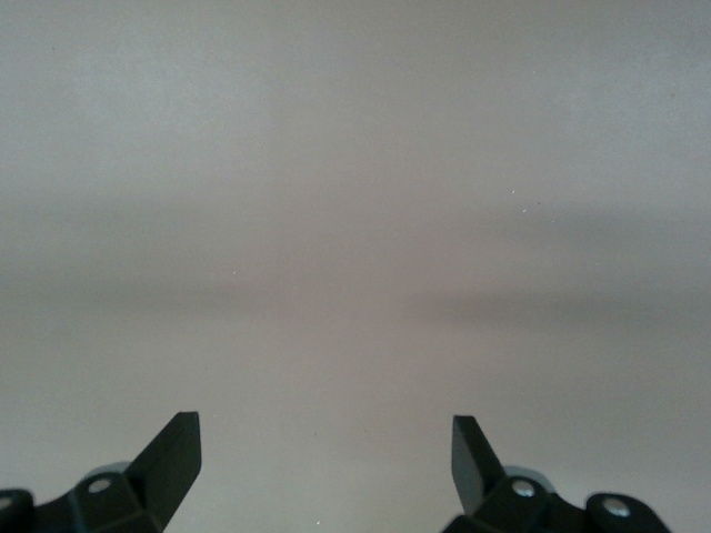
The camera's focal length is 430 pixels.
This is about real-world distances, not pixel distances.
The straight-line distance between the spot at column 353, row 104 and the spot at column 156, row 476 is 14.9 inches.
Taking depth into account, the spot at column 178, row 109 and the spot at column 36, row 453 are 19.7 inches apart.
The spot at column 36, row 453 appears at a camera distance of 22.6 inches.
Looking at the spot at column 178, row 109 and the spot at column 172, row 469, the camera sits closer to the spot at column 172, row 469.
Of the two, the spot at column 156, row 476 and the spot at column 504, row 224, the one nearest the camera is the spot at column 156, row 476.
